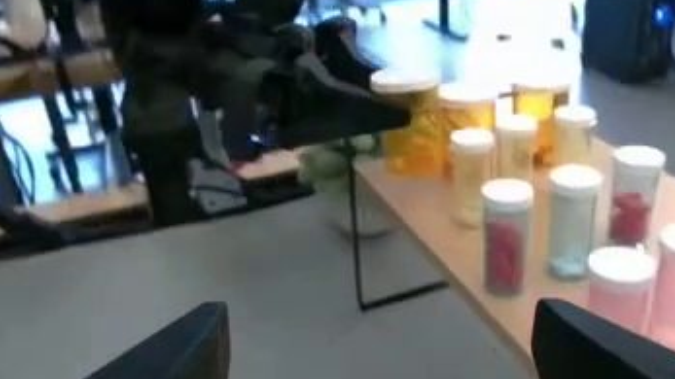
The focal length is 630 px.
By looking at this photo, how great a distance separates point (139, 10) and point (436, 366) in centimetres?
37.2

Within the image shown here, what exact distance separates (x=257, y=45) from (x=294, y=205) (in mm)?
456

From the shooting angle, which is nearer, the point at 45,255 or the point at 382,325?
the point at 382,325

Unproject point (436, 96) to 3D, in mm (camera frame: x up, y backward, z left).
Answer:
(68, -473, -72)

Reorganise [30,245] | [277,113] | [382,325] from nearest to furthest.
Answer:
[277,113], [382,325], [30,245]

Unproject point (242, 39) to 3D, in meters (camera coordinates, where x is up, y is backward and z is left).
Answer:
(0.102, -0.445, 0.065)

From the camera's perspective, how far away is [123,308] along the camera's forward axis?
69.4 centimetres

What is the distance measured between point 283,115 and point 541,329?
0.323 m

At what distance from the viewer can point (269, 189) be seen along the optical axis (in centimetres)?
88.1

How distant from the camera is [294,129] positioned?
416mm

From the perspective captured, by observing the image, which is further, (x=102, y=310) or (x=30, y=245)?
(x=30, y=245)

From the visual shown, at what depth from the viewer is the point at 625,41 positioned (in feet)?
11.481

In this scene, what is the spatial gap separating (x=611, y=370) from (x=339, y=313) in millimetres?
568

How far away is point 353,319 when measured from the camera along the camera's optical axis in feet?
2.067

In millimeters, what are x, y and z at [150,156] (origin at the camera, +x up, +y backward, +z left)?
(36, -708, 206)

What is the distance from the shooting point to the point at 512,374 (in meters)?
0.534

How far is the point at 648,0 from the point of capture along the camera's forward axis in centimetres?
338.5

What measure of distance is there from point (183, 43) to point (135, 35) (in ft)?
0.108

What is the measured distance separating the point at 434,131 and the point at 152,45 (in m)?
0.209

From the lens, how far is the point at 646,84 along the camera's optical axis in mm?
3663

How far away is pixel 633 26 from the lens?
11.284 ft

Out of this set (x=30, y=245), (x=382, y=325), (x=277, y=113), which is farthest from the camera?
(x=30, y=245)

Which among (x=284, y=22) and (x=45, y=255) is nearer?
(x=284, y=22)
